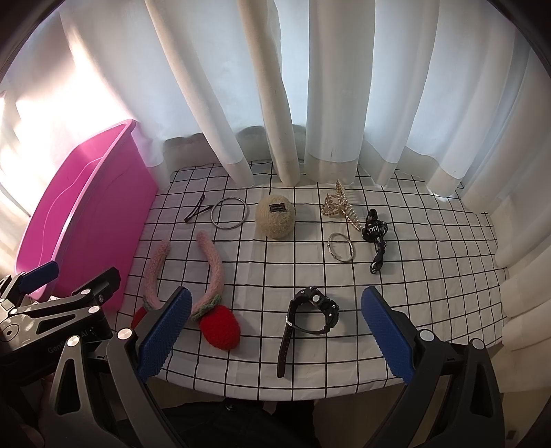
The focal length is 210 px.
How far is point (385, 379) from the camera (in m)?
0.228
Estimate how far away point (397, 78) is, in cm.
21.7
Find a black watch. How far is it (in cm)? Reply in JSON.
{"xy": [310, 317], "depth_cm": 29.2}
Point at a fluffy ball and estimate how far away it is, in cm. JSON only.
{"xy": [276, 220], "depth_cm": 33.2}
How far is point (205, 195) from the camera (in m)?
0.416
